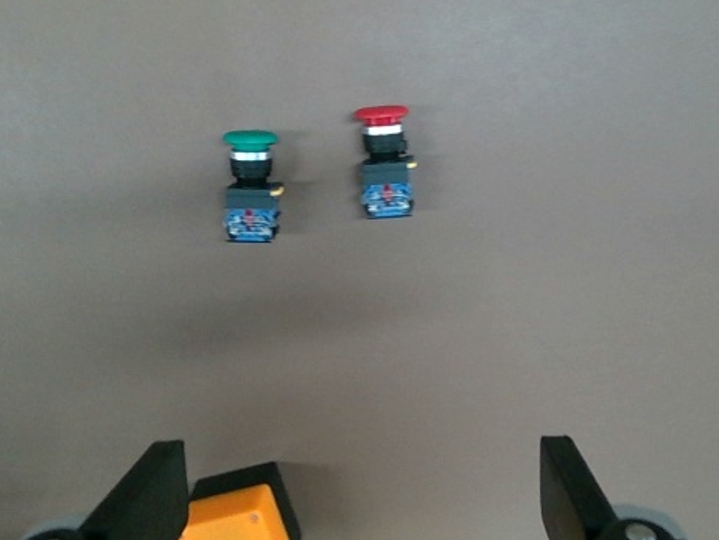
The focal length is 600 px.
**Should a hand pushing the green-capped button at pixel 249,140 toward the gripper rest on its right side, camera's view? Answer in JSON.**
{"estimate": "no"}

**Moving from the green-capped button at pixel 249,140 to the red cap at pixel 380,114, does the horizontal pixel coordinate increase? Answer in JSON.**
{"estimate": "yes"}

